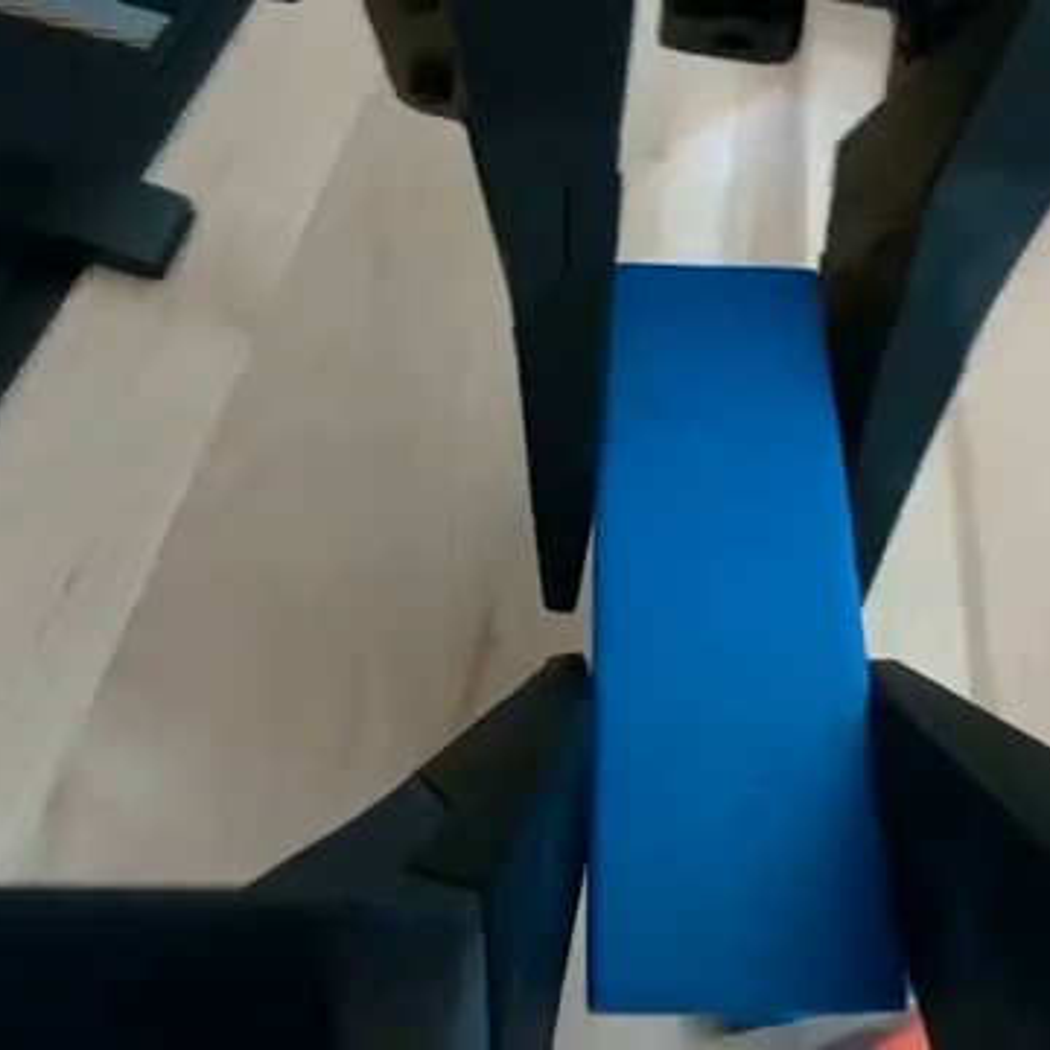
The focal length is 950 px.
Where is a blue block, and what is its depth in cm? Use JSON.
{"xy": [742, 931], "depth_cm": 8.8}
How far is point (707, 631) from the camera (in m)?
0.102
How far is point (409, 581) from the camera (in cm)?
20.3
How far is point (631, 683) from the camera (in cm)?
9.9
